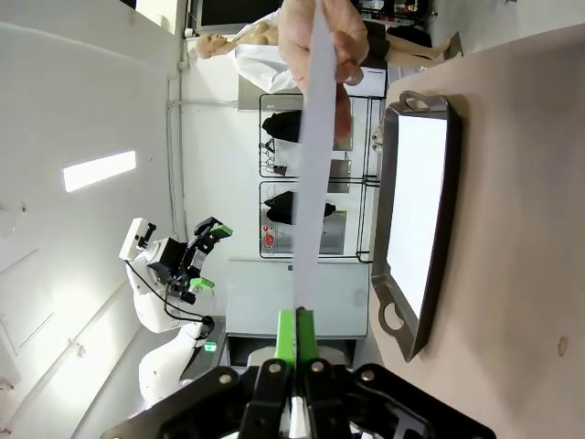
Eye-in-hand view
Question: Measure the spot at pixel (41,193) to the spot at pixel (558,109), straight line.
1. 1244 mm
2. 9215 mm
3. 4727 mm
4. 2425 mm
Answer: 4.

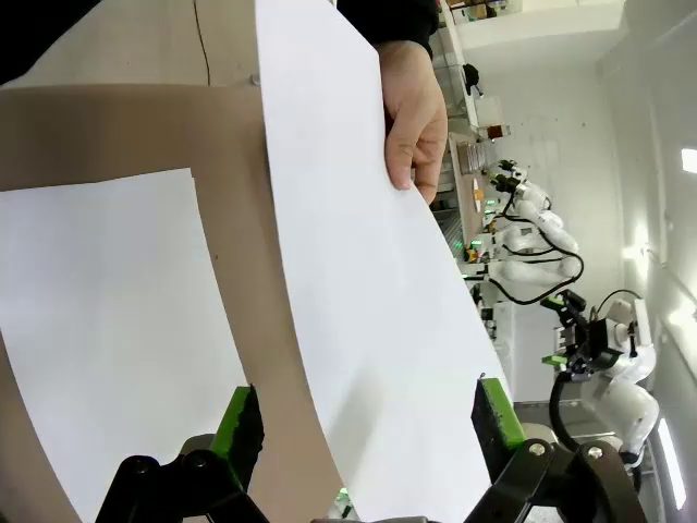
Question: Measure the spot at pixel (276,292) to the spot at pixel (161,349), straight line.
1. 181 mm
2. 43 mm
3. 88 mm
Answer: 1.

